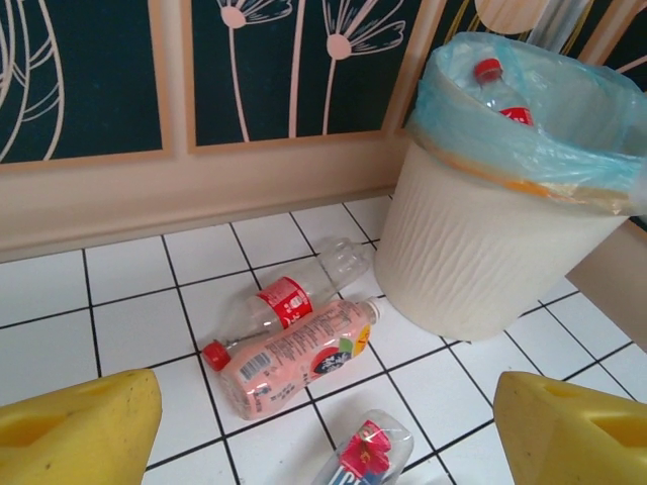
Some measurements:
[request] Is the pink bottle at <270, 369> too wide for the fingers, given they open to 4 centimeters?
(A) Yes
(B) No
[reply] A
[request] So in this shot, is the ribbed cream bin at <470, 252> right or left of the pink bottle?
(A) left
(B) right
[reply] B
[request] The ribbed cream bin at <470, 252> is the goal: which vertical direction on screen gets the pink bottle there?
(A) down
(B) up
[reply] B
